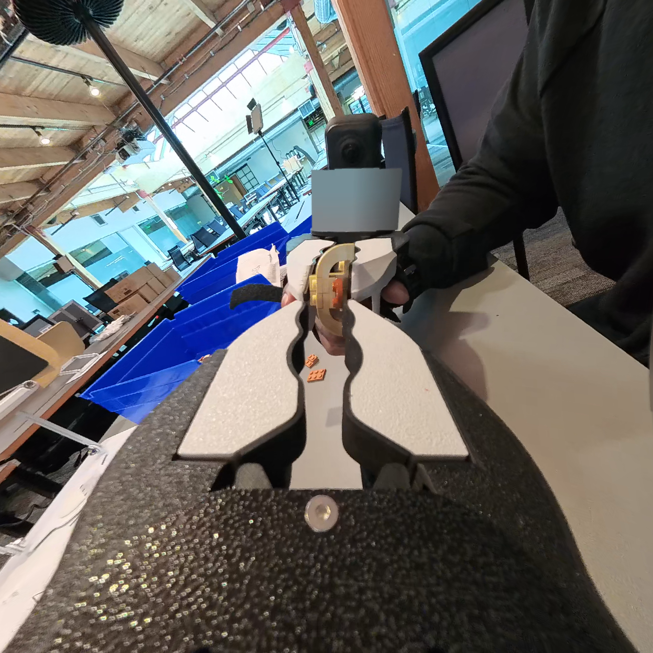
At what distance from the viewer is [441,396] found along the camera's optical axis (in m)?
0.077

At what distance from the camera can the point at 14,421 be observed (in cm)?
148.3

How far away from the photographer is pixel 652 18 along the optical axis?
0.164 m

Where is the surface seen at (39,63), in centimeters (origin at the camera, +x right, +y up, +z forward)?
(-341.5, 313.6, 326.6)

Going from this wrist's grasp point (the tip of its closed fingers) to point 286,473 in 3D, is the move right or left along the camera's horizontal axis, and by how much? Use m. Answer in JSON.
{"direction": "left", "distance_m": 0.036}

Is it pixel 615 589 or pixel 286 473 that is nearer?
pixel 615 589

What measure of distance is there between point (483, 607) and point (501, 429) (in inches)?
1.53

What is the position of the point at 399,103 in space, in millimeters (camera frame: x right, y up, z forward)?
(353, 1080, 1327)

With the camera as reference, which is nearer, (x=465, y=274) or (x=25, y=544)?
(x=465, y=274)

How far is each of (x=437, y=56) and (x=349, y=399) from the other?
94.2 cm

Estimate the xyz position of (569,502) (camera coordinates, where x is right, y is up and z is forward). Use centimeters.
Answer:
(13.5, -9.8, 15.2)

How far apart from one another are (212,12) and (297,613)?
6.547 metres

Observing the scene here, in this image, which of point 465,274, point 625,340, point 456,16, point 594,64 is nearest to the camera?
point 594,64

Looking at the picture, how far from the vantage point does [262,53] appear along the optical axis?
4.945 meters

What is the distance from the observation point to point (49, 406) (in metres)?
1.369

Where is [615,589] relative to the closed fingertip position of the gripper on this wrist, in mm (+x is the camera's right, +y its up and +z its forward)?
(132, -130, -19)

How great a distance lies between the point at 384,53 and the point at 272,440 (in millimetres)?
1746

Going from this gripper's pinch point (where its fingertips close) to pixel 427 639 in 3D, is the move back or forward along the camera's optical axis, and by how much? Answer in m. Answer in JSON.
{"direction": "back", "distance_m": 0.106}

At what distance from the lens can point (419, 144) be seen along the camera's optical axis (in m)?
1.392

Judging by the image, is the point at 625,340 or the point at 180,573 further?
the point at 625,340

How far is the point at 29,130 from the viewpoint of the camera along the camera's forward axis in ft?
13.633

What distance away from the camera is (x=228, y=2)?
4.152m

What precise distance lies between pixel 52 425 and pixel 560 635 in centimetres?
63.0

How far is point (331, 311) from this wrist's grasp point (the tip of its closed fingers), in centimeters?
0.5

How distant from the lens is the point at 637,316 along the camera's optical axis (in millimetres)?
245

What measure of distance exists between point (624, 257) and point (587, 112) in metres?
0.128

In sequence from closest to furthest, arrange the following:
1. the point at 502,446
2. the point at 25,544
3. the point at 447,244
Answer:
1. the point at 502,446
2. the point at 447,244
3. the point at 25,544
